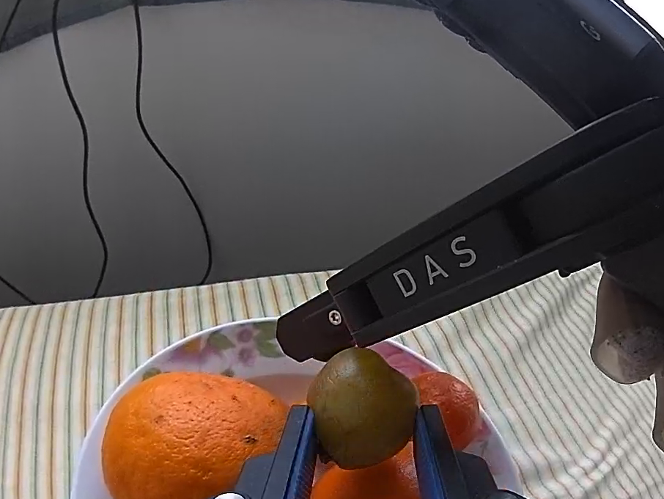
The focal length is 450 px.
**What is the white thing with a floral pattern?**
It is a plate with fruit on it.

**How wide is the greenish-brown kiwi located at <363, 407> where the fingers would close on it?**
Approximately 2.9 cm.

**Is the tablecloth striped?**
Yes, the cloth has stripes.

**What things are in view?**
There is a plate of orange fruits, a greenish-brown round fruit held in a gripper, a black device arm, a gloved hand, dark cables and a striped cloth.

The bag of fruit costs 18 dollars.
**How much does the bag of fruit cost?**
18 dollars

